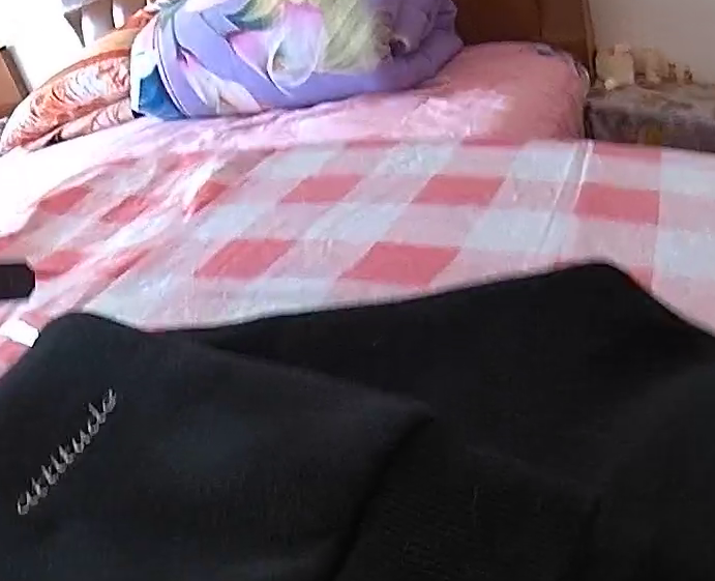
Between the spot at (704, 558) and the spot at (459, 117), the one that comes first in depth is the spot at (704, 558).
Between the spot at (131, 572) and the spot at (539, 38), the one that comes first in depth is the spot at (131, 572).
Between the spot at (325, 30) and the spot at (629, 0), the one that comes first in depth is the spot at (325, 30).
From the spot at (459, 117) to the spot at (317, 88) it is 330 mm.
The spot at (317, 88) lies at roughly 1217 mm from the camera.
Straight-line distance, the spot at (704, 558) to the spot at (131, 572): 172 mm.
